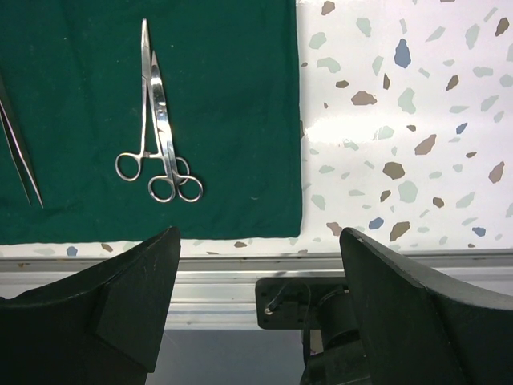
Fingers closer to the scissors at (152,79) or the tweezers at (14,139)? Use a full sentence. -> Comparing the tweezers at (14,139) with the scissors at (152,79), the fingertips are nearer to the scissors.
